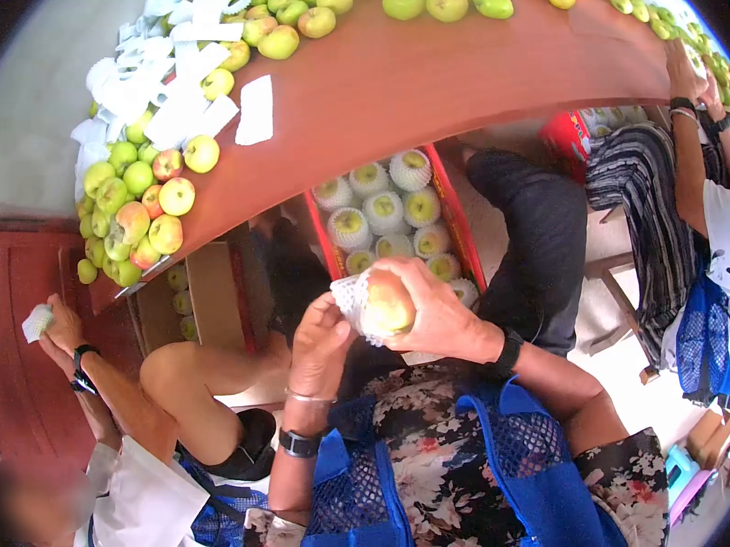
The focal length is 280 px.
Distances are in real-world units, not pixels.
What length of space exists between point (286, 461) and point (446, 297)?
10.81 inches

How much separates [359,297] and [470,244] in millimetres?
281

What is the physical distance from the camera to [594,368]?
0.619m

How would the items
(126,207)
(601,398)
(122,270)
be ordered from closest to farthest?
(601,398), (126,207), (122,270)

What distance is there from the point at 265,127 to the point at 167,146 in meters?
0.215

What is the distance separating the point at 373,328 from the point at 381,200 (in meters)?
0.287

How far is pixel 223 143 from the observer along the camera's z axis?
1.300ft

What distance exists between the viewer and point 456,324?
270 mm

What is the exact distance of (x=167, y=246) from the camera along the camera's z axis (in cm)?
36.3

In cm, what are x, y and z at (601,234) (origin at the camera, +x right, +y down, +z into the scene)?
(68.1, -12.0, 58.6)

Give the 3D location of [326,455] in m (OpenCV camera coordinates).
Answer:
(-0.042, 0.197, 0.255)

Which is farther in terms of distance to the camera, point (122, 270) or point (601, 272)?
point (601, 272)

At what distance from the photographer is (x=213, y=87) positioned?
346 millimetres

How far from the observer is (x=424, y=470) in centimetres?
18.7

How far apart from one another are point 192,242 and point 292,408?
32.8 cm

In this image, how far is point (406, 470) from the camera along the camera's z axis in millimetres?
192

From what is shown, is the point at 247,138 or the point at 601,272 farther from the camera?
the point at 601,272

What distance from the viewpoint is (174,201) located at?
0.354 meters

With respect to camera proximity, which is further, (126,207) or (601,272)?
(601,272)

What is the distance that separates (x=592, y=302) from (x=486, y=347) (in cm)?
63.8

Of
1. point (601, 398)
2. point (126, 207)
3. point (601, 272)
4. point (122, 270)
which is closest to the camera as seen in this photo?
point (601, 398)

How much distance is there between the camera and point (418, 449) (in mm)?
219

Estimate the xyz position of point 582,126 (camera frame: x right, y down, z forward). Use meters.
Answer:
(0.486, -0.336, 0.418)
